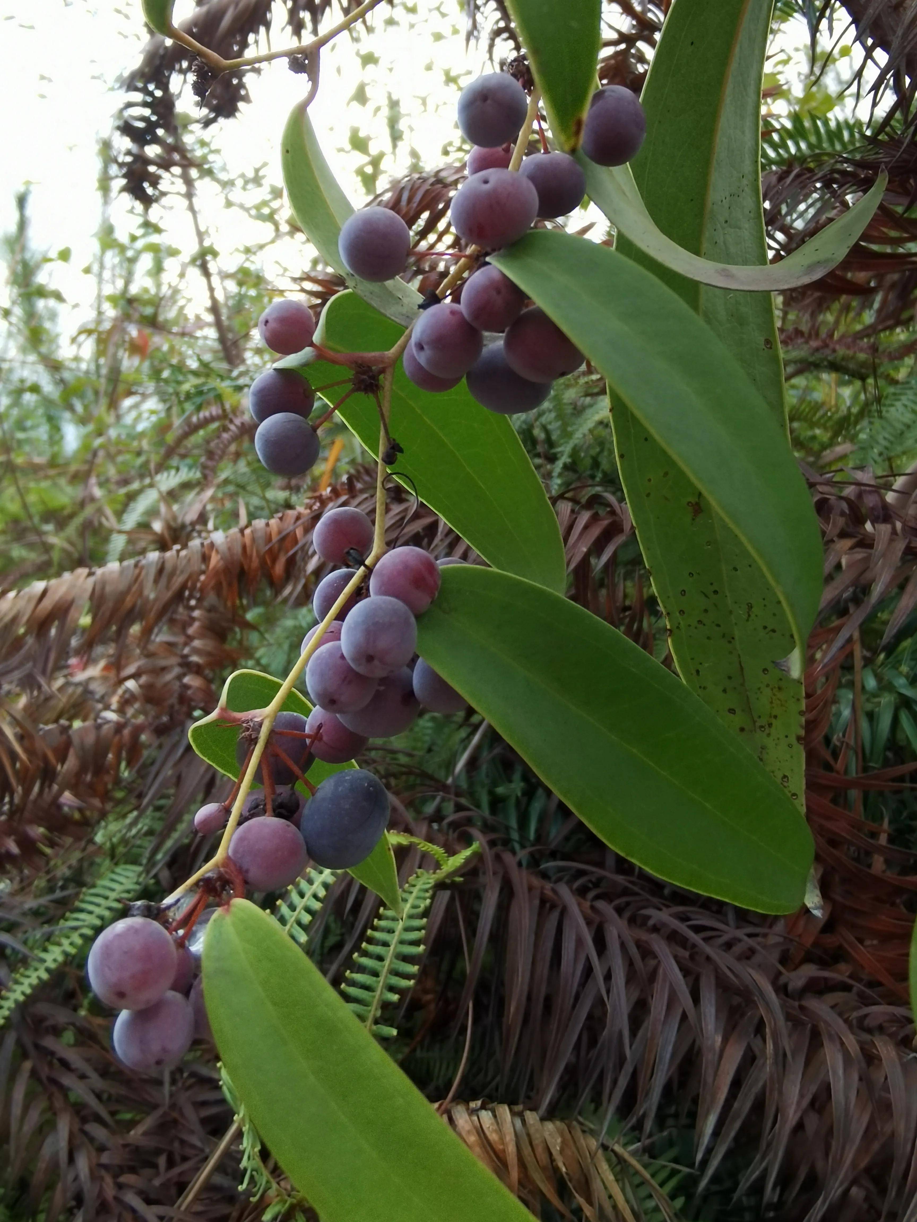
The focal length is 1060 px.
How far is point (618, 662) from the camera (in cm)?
13.9
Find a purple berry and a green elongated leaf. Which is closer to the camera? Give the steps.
Purple berry: pixel (345, 819), depth ≈ 13.9 cm
Green elongated leaf: pixel (682, 400), depth ≈ 11.8 cm
Depths: 11.8 < 13.9
Closer to the camera: green elongated leaf
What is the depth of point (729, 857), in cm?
13.8
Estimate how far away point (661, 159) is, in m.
0.17
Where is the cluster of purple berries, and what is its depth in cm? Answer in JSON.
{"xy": [479, 296], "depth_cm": 13.5}
